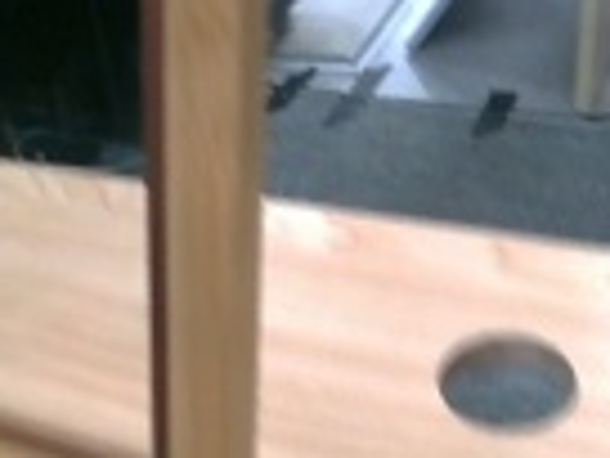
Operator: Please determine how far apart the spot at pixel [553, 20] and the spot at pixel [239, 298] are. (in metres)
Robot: about 1.818 m
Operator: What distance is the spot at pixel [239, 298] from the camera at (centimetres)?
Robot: about 22.8 cm
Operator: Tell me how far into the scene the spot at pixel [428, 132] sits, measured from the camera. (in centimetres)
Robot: about 169.9 cm
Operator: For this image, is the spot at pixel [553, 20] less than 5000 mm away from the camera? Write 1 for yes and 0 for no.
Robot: 1
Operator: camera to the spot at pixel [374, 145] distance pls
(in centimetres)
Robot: about 168.9 cm
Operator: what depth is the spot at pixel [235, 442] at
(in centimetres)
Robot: about 23.6 cm
